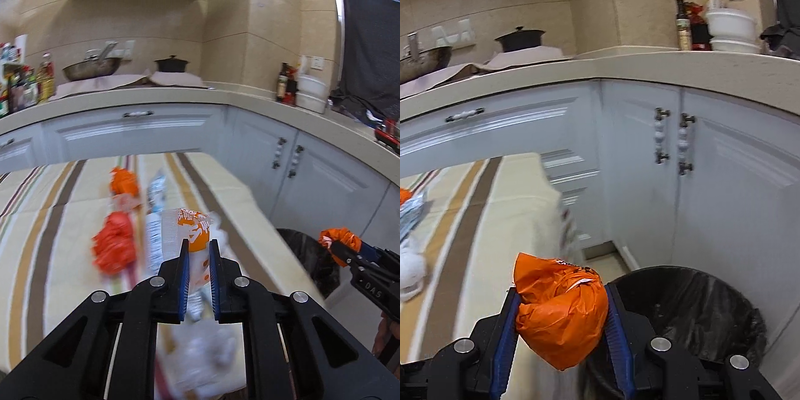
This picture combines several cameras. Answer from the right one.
Q: Jaw opening for the crumpled orange plastic bag at (x=562, y=315)?
A: 0.035 metres.
Q: Of the black pot at (x=519, y=39) and the black-lined trash bin at (x=698, y=315), which lies nearer to the camera?
A: The black-lined trash bin.
Q: Could you estimate how far the beige counter at (x=644, y=61) is from the camera?
A: 0.441 metres.
